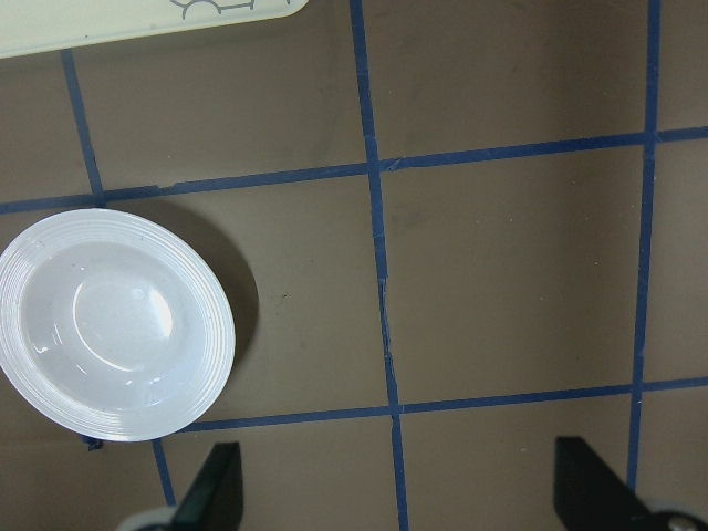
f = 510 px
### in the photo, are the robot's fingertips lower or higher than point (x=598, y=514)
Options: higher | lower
higher

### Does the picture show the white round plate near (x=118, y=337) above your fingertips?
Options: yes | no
yes

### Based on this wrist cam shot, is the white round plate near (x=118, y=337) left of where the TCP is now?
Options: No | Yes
Yes

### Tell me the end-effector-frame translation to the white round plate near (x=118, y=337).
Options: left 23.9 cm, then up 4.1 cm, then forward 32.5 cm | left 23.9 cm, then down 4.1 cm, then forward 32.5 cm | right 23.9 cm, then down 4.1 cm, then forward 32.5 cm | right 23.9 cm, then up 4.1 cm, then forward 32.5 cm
left 23.9 cm, then down 4.1 cm, then forward 32.5 cm

